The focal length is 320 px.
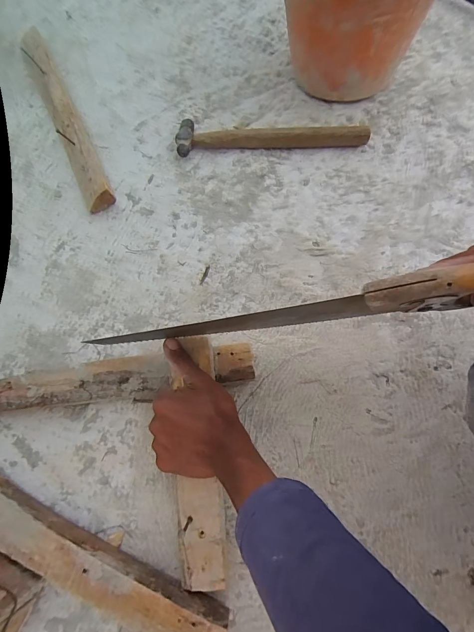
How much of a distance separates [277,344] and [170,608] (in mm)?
323

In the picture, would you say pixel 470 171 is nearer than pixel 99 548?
No

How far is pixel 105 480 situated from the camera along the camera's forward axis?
16.38 inches

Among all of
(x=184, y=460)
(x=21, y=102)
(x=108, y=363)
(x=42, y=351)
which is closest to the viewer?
(x=184, y=460)

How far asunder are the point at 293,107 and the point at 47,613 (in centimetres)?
83.7

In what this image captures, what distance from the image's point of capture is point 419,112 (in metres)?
0.602

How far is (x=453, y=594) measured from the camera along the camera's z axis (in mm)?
368

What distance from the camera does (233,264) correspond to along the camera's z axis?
0.514 metres

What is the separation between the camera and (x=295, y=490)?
0.253 meters

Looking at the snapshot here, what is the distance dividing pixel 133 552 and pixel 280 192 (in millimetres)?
558

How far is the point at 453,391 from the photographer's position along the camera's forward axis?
0.444 meters

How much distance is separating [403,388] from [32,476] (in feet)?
1.664

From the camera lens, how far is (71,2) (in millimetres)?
700

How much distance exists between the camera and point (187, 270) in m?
0.511

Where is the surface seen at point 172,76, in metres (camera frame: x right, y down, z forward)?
(-0.129, -0.477, 0.648)

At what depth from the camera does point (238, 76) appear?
64.9 cm

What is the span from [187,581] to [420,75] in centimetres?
91.0

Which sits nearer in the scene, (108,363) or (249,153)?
(108,363)

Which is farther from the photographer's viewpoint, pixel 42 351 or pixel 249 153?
pixel 249 153

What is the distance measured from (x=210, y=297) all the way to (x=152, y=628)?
1.280 feet

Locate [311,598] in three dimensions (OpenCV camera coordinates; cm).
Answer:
(4.0, 15.0, 17.3)

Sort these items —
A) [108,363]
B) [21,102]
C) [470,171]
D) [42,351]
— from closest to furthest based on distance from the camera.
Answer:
[108,363]
[42,351]
[470,171]
[21,102]

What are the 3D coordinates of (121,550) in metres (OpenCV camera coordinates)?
(-0.137, 0.279, 0.385)
